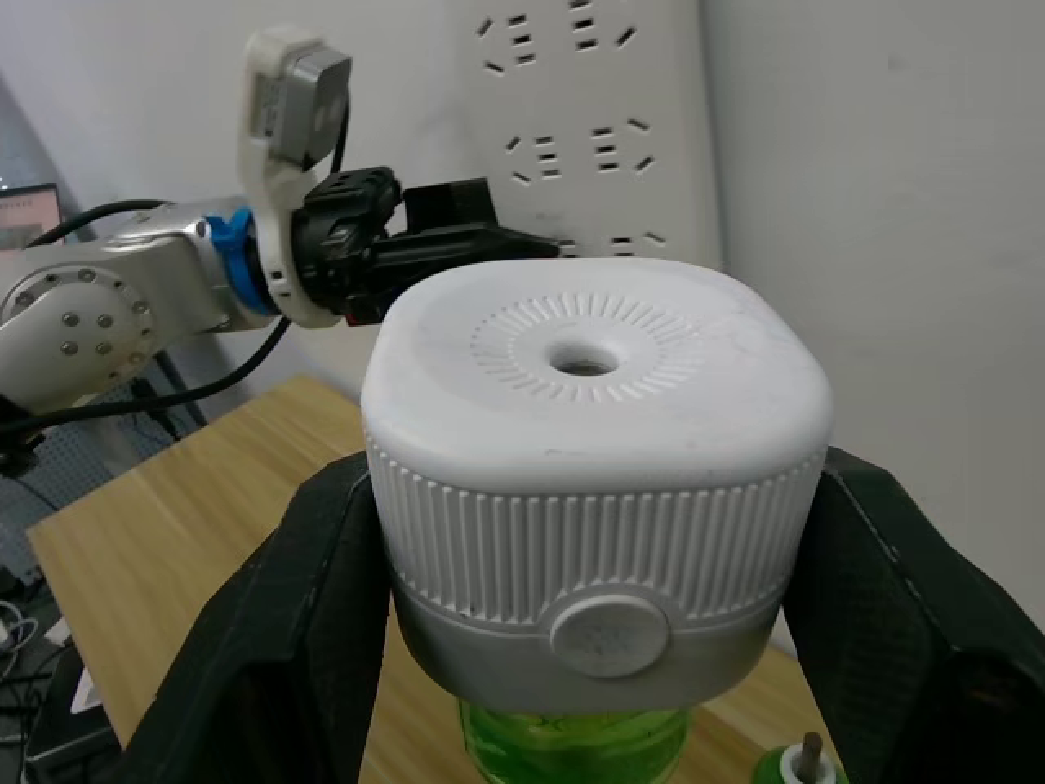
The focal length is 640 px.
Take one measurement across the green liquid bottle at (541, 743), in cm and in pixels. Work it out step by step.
Actual span ≈ 3.3 cm
Opposite edges: (464, 740), (679, 751)
Span in pixels = sqrt((679 - 464)^2 + (751 - 740)^2) = 215 px
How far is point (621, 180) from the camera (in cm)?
24.1
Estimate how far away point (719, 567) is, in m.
0.068
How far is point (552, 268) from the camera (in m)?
0.103
